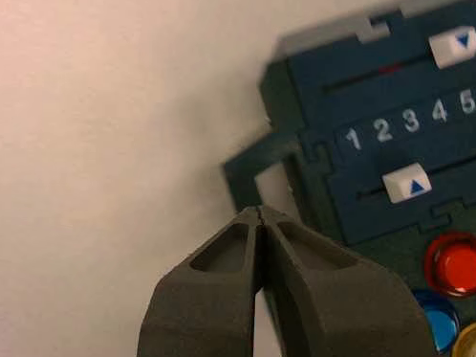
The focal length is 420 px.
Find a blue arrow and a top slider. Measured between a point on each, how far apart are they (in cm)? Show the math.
Blue arrow: pixel (416, 188), depth ~ 18.9 cm
Top slider: pixel (454, 44), depth ~ 18.7 cm
Offset in the image plane ~ 6.8 cm
Depth offset = 18.9 - 18.7 = 0.2 cm
Straight-line distance = sqrt(offset in the image plane**2 + depth offset**2) = sqrt(6.8**2 + 0.2**2) = 6.8 cm
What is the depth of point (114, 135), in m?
0.293
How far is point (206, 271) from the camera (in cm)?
9.3
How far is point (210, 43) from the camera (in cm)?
29.0
